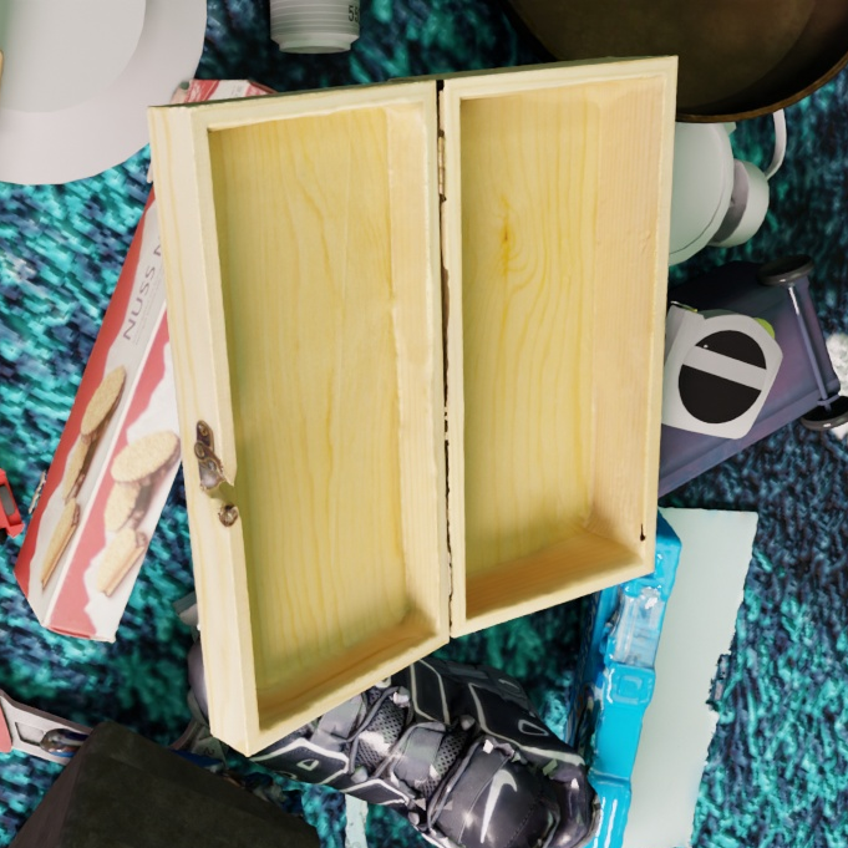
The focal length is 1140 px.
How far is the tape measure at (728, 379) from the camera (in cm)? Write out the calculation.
Edge pixels: (721, 309), (721, 438)
True size ≈ 6.5 cm
Size in pixels = 438 - 309 = 129 px
Depth = focal length * true size / size in pixels = 1140 * 6.5 / 129 = 57.4 cm
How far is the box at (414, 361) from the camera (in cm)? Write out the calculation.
Edge pixels: (260, 96), (260, 749)
True size ≈ 27.8 cm
Size in pixels = 749 - 96 = 653 px
Depth = focal length * true size / size in pixels = 1140 * 27.8 / 653 = 48.5 cm
